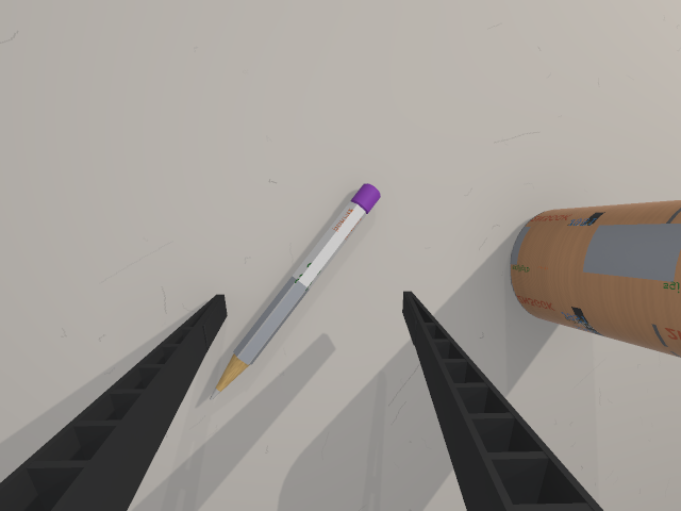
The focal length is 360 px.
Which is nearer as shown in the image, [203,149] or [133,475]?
[133,475]

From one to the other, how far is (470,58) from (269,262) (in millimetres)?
152

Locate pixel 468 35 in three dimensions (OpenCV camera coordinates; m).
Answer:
(0.069, -0.117, 0.190)

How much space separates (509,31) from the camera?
0.197 metres

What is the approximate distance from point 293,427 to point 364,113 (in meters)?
0.158

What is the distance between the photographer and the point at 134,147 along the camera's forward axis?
14.7cm

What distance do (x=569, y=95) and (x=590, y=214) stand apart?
87 millimetres

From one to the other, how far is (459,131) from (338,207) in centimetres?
8.0

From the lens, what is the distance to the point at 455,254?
195 millimetres

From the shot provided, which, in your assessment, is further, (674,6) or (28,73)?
(674,6)

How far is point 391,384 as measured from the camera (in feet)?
0.618

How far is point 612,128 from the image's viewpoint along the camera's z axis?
224 mm

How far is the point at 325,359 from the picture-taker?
177mm

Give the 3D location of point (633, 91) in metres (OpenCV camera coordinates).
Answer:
(0.188, -0.105, 0.227)

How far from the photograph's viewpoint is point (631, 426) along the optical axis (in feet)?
0.804

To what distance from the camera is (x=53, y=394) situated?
0.144 meters

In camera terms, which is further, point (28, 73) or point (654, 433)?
point (654, 433)
